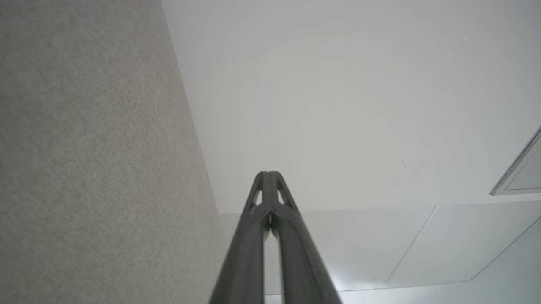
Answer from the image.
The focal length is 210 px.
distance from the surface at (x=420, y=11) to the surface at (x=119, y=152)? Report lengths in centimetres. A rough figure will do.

60 cm.

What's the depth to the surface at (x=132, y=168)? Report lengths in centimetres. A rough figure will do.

22 cm.

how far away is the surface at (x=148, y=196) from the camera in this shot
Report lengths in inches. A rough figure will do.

9 in.

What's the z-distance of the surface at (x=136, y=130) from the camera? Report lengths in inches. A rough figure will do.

9 in.

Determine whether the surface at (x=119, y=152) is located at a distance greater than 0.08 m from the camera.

Yes.

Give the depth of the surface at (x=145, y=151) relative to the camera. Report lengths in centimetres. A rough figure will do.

24 cm.

